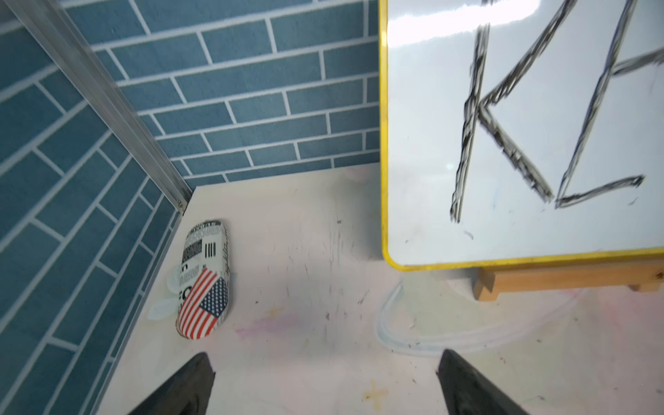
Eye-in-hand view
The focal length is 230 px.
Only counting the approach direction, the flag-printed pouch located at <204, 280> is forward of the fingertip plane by 15.5 cm.
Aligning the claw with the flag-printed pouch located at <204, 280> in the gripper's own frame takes 14.2 cm to the left and 9.5 cm down.
